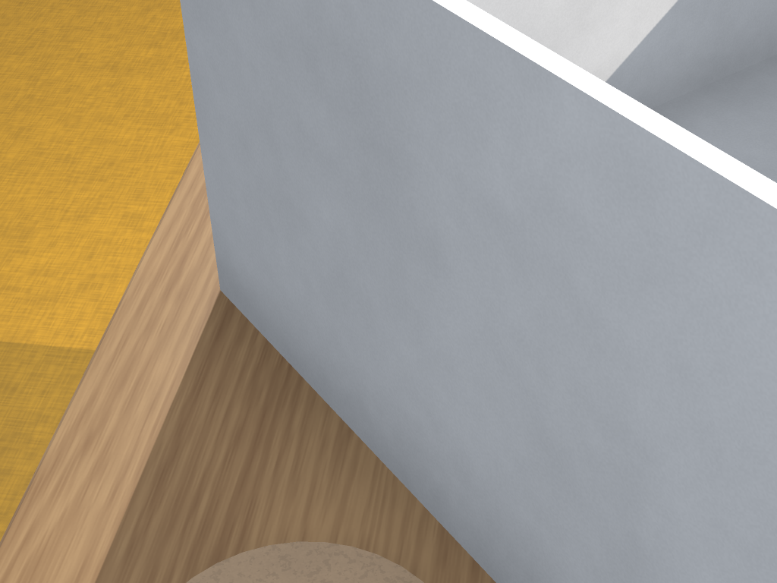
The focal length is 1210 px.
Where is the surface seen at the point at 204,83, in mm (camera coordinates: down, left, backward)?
(-67, 59, -388)

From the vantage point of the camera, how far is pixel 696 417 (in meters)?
0.240

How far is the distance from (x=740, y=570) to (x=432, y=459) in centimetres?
12.1

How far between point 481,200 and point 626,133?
57 millimetres

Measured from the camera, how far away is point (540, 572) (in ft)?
1.060

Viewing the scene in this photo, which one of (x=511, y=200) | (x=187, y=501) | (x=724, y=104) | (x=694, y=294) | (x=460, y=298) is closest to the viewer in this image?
(x=694, y=294)

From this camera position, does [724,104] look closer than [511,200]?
No

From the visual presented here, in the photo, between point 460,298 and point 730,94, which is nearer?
point 460,298

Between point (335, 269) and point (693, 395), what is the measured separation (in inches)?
5.71

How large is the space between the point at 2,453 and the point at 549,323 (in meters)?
1.508

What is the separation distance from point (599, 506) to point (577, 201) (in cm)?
8.0

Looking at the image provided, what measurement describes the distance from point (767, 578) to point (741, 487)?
0.020 m

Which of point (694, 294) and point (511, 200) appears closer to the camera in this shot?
point (694, 294)

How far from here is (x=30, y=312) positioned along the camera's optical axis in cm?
188.2

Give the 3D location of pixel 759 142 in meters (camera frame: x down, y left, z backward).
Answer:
(-0.064, -0.160, -0.520)

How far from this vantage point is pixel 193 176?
1.682 ft

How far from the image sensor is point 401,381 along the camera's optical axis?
1.148 feet

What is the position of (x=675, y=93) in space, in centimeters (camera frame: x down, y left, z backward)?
(-9.0, -13.0, -54.7)

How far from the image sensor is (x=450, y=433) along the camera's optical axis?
0.336 meters

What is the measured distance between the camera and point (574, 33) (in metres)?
0.486

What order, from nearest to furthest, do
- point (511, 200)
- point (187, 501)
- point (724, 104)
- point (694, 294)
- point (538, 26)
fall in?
1. point (694, 294)
2. point (511, 200)
3. point (187, 501)
4. point (538, 26)
5. point (724, 104)

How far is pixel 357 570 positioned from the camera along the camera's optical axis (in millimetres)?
348

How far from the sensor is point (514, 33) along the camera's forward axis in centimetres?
24.9
